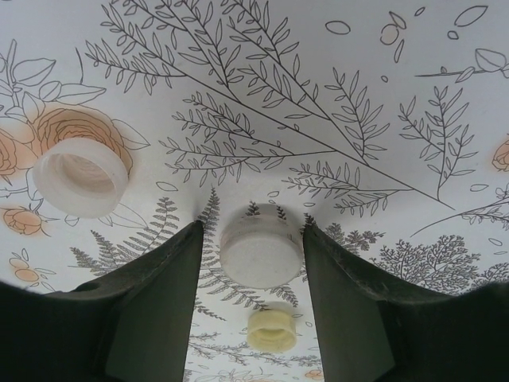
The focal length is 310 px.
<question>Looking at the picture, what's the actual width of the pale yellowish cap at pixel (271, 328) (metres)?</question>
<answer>Approx. 0.029 m</answer>
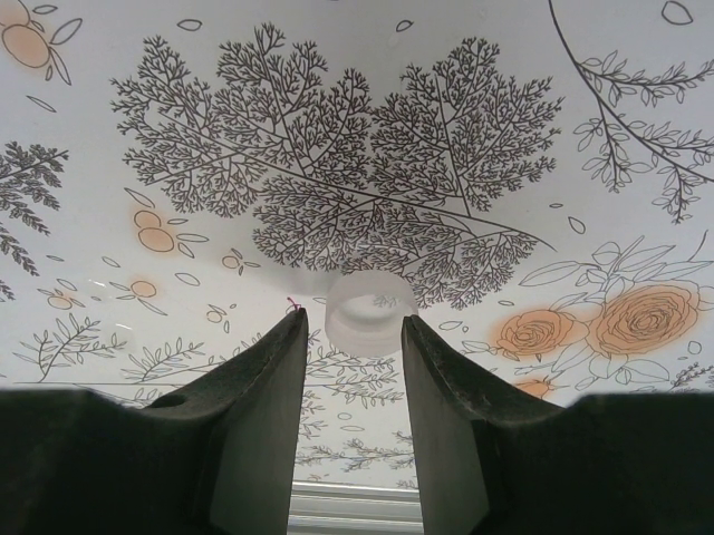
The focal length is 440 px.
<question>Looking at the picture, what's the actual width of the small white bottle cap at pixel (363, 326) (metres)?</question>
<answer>Approx. 0.031 m</answer>
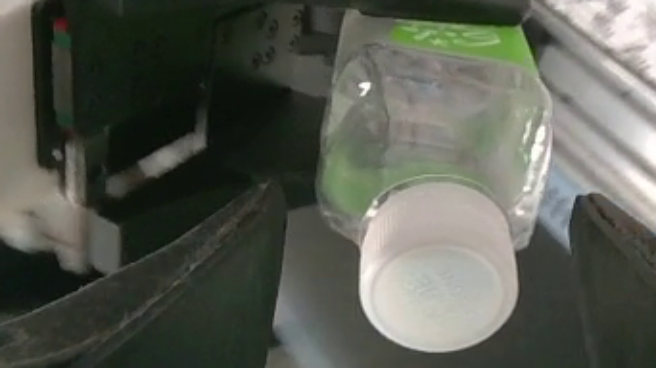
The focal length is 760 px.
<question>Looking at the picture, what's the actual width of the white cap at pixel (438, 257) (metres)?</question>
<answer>Approx. 0.030 m</answer>
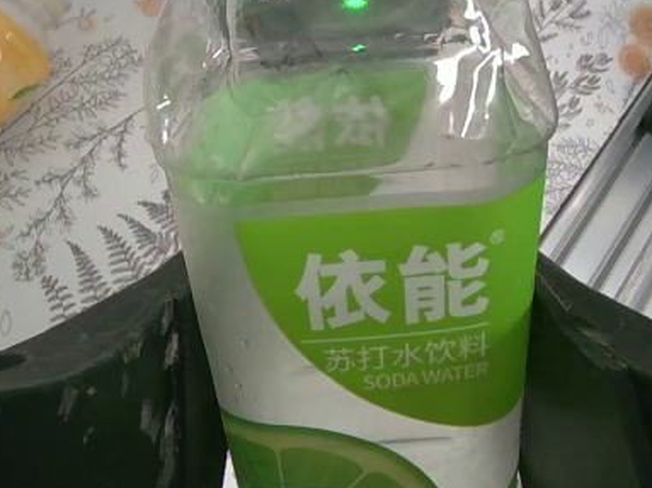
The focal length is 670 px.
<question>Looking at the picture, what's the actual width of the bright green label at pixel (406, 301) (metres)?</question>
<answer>Approx. 0.036 m</answer>
